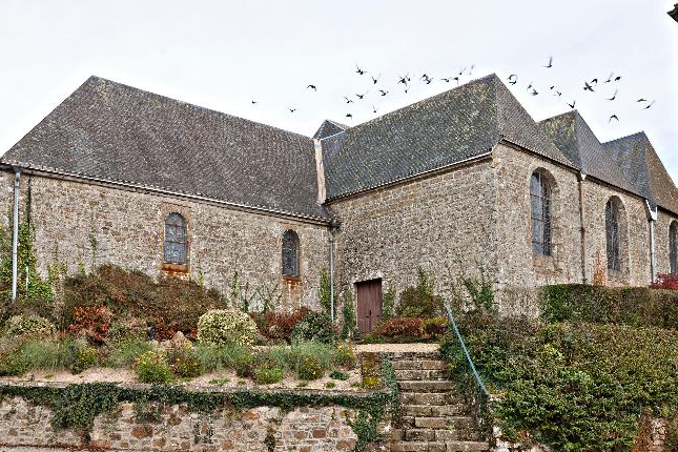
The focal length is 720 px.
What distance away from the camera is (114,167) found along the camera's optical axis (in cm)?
1873

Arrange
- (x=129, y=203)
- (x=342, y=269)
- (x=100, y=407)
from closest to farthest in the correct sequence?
(x=100, y=407) < (x=129, y=203) < (x=342, y=269)

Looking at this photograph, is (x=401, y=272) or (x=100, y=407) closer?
(x=100, y=407)

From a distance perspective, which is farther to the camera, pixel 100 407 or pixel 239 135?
pixel 239 135

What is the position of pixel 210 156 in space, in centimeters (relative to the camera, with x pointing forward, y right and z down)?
(2185, -391, -213)

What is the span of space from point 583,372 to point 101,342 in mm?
9895

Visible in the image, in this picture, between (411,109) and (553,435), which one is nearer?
(553,435)

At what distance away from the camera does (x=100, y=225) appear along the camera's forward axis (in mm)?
18019

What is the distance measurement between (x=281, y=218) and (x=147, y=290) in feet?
17.2

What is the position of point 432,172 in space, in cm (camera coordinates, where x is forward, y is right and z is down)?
(2015, 260, -148)

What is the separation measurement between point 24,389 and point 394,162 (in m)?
13.6

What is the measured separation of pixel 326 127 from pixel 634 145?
39.4 ft

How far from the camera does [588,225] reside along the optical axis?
21.9 metres

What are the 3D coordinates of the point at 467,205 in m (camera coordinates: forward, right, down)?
(19.34, 3.42, -0.55)

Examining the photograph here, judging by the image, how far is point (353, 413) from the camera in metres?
10.8

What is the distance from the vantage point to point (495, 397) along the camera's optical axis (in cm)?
1111

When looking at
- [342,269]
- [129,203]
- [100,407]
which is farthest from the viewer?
[342,269]

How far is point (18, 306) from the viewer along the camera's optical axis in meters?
16.0

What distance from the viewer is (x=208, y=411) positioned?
10.8 metres

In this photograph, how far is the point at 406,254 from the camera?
20.7m

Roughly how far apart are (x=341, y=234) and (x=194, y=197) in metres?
5.25

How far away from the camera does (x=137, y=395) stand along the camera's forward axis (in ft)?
35.8

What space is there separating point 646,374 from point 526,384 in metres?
2.30
